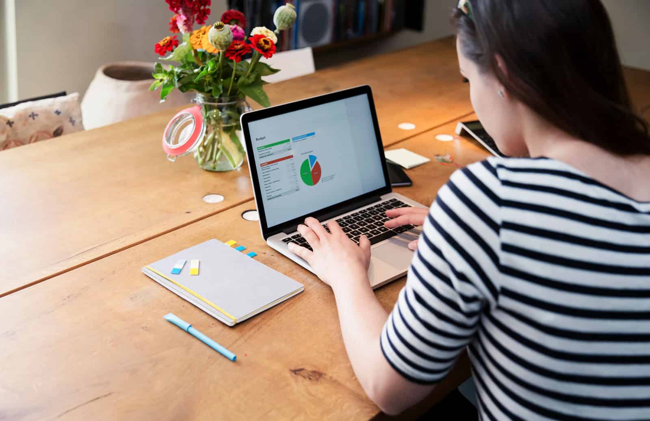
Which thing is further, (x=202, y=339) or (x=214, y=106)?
(x=214, y=106)

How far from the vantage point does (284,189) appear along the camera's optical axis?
1223 millimetres

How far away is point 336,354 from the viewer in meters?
0.93

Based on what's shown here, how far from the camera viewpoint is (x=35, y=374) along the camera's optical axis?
0.88 metres

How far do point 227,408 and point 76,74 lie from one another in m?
2.56

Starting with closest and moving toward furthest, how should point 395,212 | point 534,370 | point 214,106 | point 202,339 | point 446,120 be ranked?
point 534,370, point 202,339, point 395,212, point 214,106, point 446,120

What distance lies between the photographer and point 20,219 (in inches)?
51.4

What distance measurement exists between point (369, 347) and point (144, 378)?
0.32 m

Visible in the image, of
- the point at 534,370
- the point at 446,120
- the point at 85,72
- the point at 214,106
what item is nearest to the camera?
the point at 534,370

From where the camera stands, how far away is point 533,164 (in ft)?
2.27

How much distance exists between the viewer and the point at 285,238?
1210mm

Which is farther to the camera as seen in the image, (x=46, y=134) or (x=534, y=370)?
(x=46, y=134)

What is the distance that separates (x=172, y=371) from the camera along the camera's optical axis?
88 centimetres

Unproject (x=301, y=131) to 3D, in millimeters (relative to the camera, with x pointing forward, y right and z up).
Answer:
(1260, -49, 161)

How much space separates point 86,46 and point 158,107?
705mm

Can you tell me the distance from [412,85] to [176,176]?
1102mm

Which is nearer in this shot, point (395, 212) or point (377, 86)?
point (395, 212)

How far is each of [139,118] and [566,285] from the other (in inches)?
61.1

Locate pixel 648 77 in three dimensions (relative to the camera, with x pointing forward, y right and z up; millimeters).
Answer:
(2584, 1361, 560)

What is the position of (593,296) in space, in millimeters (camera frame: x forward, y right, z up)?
(663, 289, -93)

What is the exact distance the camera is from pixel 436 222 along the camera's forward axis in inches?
27.6

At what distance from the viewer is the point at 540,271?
659 mm

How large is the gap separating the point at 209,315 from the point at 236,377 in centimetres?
16
